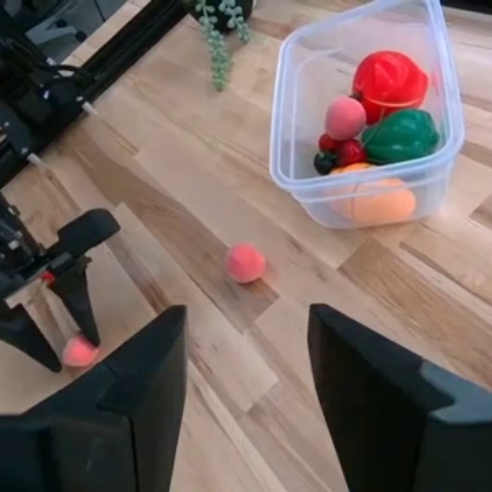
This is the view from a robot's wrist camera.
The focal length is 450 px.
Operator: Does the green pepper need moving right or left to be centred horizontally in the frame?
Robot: left
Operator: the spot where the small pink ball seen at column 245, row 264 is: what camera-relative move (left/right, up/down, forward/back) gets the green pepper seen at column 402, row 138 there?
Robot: left: 11.2 centimeters, down: 9.3 centimeters and forward: 3.8 centimeters
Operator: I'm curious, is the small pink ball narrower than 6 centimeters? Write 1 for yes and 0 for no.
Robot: 1
